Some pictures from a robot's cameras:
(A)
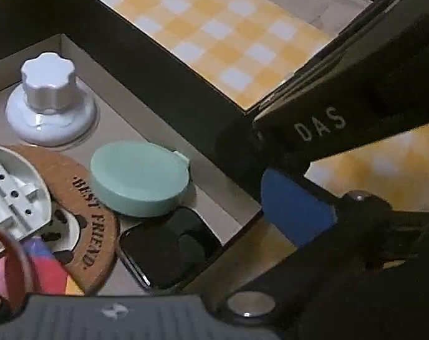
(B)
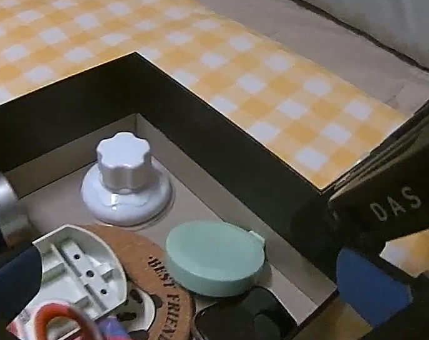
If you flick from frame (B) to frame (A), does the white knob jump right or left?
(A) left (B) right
(A)

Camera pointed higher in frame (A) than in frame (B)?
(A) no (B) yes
(A)

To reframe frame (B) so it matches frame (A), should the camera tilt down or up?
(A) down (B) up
(A)

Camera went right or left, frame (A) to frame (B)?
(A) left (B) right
(A)

